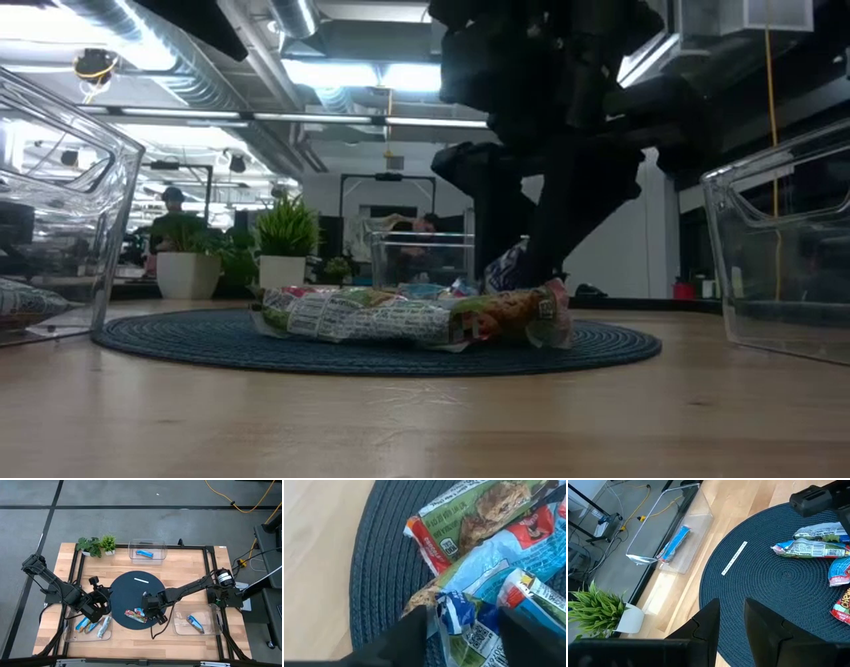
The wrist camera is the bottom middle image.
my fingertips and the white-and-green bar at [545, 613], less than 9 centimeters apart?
Yes

